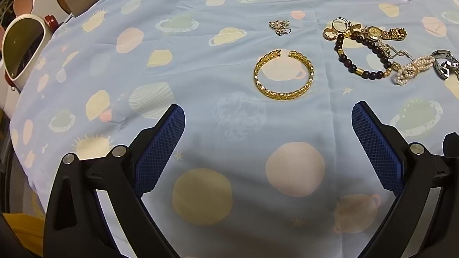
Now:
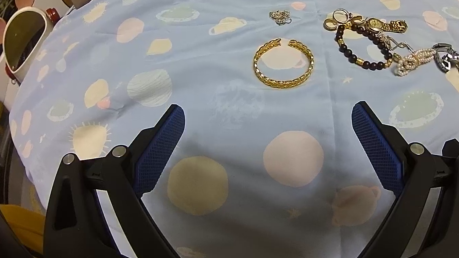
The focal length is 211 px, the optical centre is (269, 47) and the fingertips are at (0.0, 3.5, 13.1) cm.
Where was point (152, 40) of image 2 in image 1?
[152, 51]
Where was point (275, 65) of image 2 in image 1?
[276, 76]
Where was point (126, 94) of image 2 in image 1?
[129, 106]
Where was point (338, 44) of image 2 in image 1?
[338, 54]
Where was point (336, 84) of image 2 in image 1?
[336, 95]
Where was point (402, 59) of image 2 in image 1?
[401, 68]
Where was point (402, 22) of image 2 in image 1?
[401, 30]
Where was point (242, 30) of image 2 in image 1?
[242, 40]
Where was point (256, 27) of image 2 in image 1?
[256, 38]
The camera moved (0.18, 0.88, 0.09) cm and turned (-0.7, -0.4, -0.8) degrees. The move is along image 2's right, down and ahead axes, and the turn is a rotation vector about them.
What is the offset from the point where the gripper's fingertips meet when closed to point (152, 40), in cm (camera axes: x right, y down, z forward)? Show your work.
In image 1: (152, 51)
Lens distortion: too large to triangulate
Estimated depth ≈ 23.7 cm
Right of the camera ≈ -14.8 cm
Down from the camera ≈ -1.0 cm
From the fingertips = (right, down, depth) - fingertips = (-14.8, -1.0, 23.7) - (0.0, 3.5, 13.1) = (-14.8, -4.5, 10.6) cm
If I closed now, would that point be between the fingertips? no
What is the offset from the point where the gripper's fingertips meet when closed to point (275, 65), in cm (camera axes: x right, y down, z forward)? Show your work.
In image 1: (276, 76)
Lens distortion: small
With the camera's turn undone = (276, 76) rotated by (0.7, 0.4, 0.8) degrees = (277, 73)
Parallax in y = 73 - 65 = 8 px, too small to triangulate
Estimated depth ≈ 20.5 cm
Right of the camera = (x - centre x) × depth / focal length = (275 - 269) × 20.5 / 211 = 0.6 cm
Down from the camera = (y - centre y) × depth / focal length = (65 - 47) × 20.5 / 211 = 1.7 cm
From the fingertips = (right, down, depth) - fingertips = (0.6, 1.7, 20.5) - (0.0, 3.5, 13.1) = (0.6, -1.8, 7.4) cm
If I closed now, would that point be between the fingertips? no
